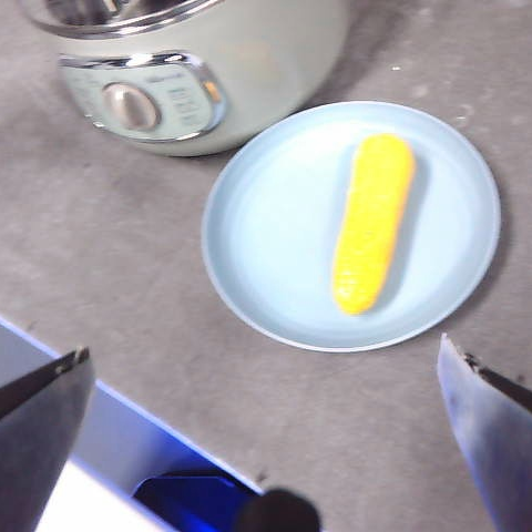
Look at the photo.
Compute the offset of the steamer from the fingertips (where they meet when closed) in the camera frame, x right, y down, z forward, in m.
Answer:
(-0.055, -0.154, 0.191)
